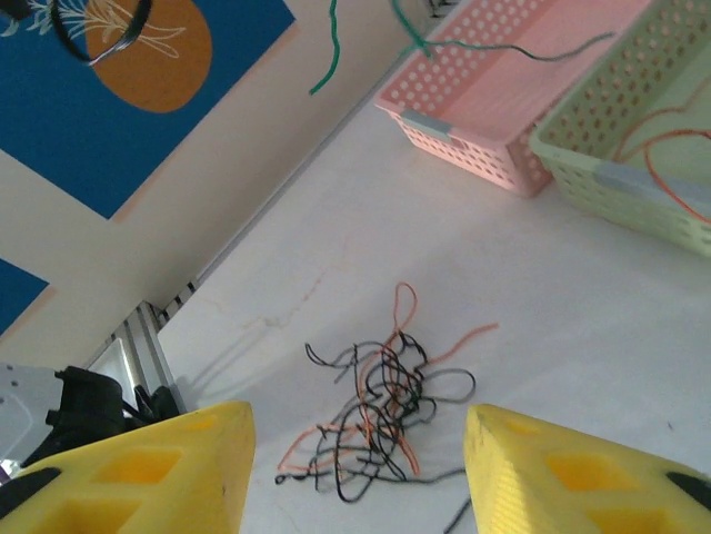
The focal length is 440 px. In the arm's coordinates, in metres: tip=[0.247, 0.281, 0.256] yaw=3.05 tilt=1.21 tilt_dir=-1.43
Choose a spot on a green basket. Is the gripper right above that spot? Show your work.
Green basket: at (658, 66)
Where the gripper would land: below the image
Error right in the image ≈ 0.173 m
Error up in the image ≈ 0.334 m
Image right, in the arm's axes = (cos(yaw), sin(yaw)) = (cos(3.05), sin(3.05)) = (-0.996, 0.091)
Image up, in the arm's axes = (-sin(yaw), cos(yaw)) = (-0.091, -0.996)
Move = error right × image right + error up × image up = 0.173 × (-0.996, 0.091) + 0.334 × (-0.091, -0.996) = (-0.203, -0.317) m
Target = tip + move = (0.247, 0.281) + (-0.203, -0.317) = (0.044, -0.036) m
Distance to move = √((-0.203)² + (-0.317)²) = 0.376 m
Lined up (within 0.02 m)? 0.376 ≥ 0.02, so no
